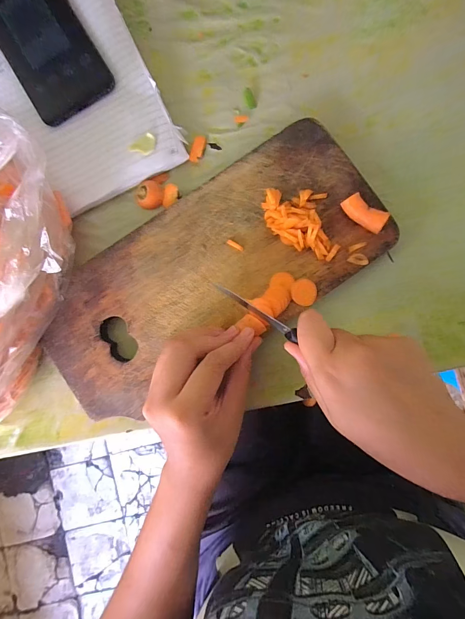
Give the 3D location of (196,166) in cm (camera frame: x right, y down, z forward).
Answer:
(-3.2, -12.9, 28.2)

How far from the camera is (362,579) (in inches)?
8.74

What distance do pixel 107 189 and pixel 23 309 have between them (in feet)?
0.404

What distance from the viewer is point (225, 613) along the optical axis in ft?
0.701

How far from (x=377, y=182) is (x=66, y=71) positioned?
0.296m

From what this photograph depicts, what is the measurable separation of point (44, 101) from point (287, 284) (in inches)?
10.76

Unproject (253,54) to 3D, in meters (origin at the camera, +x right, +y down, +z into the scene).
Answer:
(0.019, -0.233, 0.285)

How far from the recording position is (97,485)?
3.345ft

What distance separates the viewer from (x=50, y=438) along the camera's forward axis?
0.275 meters

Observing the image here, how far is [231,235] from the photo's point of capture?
265 millimetres

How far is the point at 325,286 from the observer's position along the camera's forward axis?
257 millimetres

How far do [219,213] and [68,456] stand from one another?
1.088 metres

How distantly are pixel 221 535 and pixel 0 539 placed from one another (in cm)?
111.2

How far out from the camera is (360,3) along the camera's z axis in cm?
28.3

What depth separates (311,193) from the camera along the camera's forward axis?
25.7cm

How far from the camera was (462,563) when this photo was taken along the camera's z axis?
0.655 ft

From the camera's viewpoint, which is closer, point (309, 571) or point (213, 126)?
point (309, 571)

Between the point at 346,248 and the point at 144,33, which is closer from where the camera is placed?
the point at 346,248

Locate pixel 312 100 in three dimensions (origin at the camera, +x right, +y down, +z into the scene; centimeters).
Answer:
(7.1, -18.5, 27.7)

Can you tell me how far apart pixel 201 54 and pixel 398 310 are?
0.288 meters

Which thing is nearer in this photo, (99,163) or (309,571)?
(309,571)
